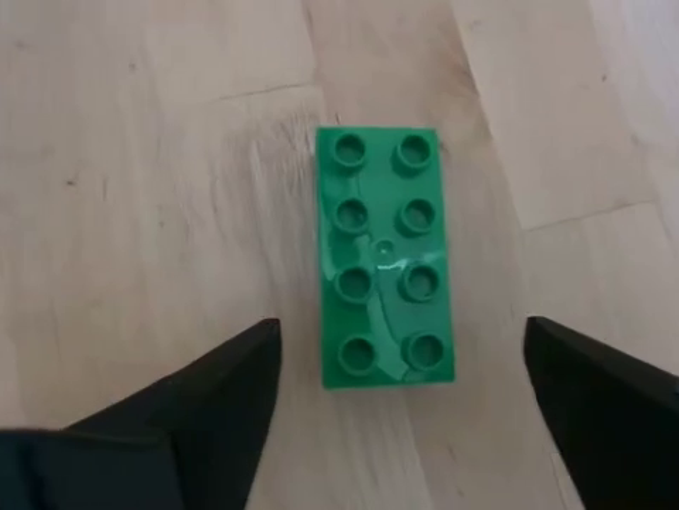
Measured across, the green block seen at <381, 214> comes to 3 centimeters.
